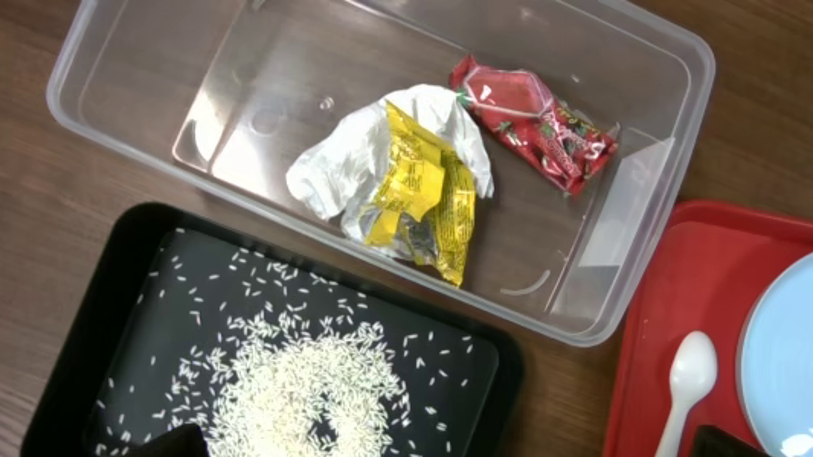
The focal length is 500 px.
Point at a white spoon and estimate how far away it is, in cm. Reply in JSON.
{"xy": [693, 364], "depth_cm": 34.8}
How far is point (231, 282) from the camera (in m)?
0.34
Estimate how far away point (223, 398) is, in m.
0.33
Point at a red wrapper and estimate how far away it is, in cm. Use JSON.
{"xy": [507, 98], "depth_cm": 33.1}
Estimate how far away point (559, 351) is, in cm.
35.5
